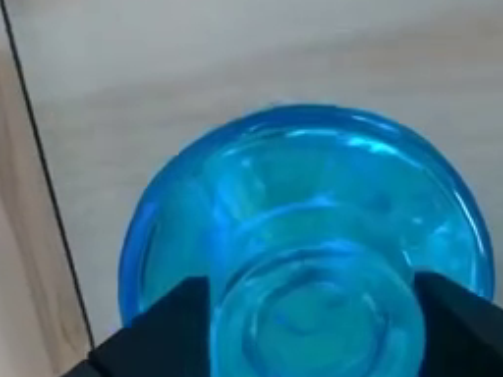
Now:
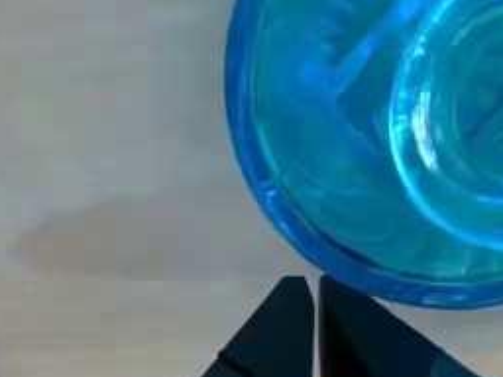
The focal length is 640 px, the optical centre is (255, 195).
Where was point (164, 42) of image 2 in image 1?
hidden
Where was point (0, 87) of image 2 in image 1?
hidden
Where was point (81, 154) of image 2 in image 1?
hidden
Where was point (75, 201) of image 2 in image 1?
hidden
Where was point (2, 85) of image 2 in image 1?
hidden
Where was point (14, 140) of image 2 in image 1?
hidden
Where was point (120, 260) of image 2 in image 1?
hidden
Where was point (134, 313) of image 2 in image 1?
out of view
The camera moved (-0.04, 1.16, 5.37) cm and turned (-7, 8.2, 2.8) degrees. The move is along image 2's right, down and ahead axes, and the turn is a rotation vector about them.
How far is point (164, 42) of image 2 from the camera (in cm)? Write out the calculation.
Same point in image 1: hidden, so can't triangulate
Depth ≈ 16.3 cm
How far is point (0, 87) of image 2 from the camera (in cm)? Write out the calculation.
Same point in image 1: hidden, so can't triangulate
Depth ≈ 16.6 cm
